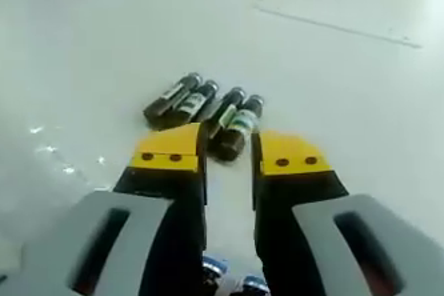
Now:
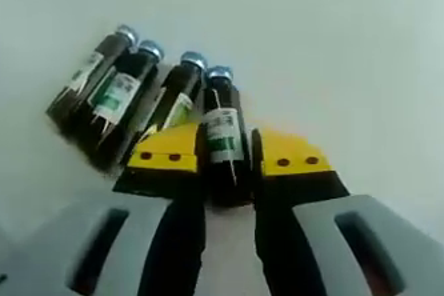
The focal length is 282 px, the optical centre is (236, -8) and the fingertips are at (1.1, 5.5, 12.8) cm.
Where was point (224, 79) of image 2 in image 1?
[253, 101]
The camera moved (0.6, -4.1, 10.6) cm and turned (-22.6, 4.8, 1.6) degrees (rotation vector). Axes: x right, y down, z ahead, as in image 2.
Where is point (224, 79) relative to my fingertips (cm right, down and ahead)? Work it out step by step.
Match in image 1: (253, 101)
Lens distortion: too large to triangulate
Depth ≈ 14.0 cm
Right of the camera ≈ -0.6 cm
Down from the camera ≈ 4.5 cm
From the fingertips = (right, down, depth) - fingertips = (-0.6, 4.5, 14.0) - (1.1, 5.5, 12.8) = (-1.7, -1.0, 1.2) cm
Between the fingers? maybe
